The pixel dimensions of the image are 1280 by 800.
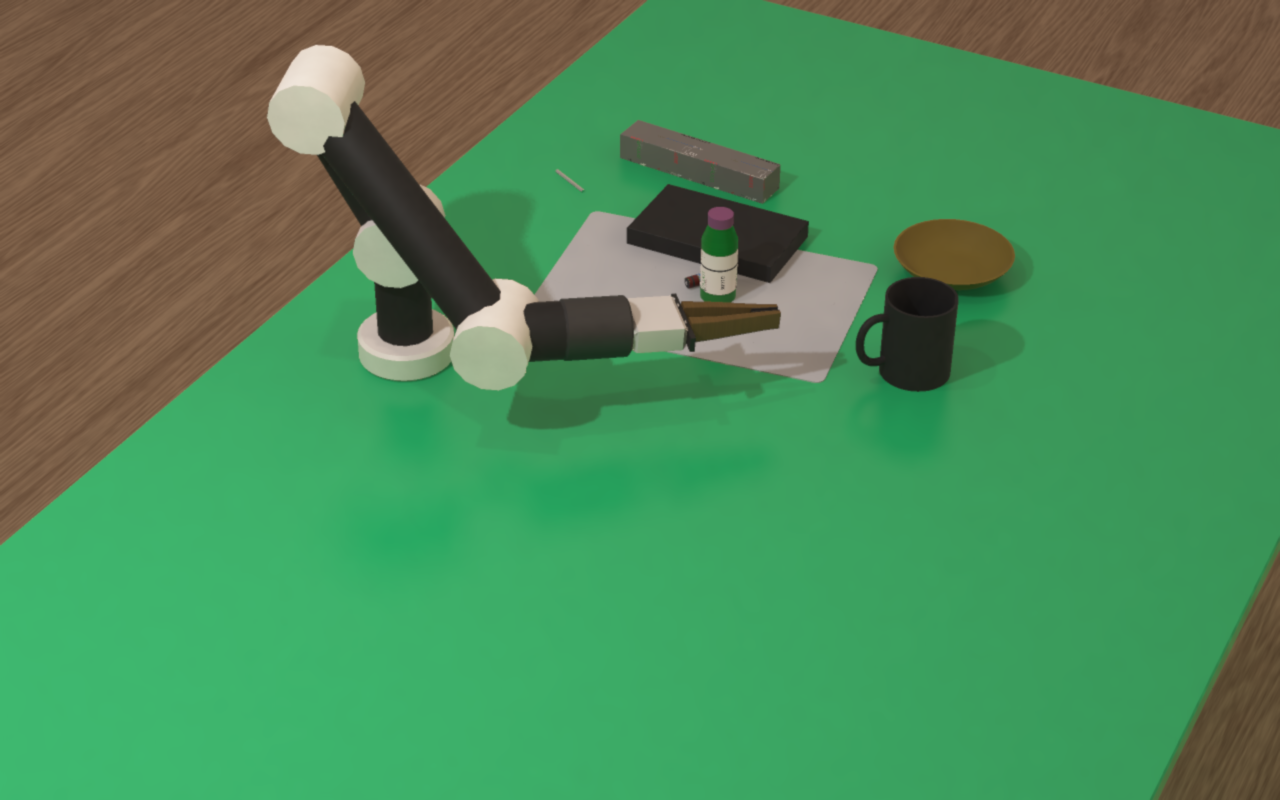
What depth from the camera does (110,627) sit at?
89.69 inches

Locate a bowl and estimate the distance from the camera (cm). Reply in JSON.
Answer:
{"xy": [954, 252], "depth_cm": 283.6}

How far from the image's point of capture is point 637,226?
283.5 cm

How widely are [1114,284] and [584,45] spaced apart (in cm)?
231.6

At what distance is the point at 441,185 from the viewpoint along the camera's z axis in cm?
295.8

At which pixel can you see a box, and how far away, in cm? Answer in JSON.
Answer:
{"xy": [687, 224], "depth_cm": 284.0}

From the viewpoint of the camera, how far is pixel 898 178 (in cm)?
298.4

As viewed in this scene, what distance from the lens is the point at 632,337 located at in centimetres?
248.1

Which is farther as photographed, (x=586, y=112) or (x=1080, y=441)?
(x=586, y=112)

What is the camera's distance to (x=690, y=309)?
2529 mm

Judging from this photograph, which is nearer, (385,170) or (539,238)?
(385,170)

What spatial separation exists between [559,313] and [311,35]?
2636mm

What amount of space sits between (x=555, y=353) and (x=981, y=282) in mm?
568

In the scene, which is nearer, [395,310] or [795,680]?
[795,680]

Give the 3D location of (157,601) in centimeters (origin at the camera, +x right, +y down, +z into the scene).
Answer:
(-48.5, 20.2, 231.0)

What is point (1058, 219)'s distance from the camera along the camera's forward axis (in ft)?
9.538

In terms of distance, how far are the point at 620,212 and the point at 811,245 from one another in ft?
0.815

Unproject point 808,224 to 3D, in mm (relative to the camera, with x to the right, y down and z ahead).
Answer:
(209, -218, 2852)

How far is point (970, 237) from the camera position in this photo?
2.839 meters
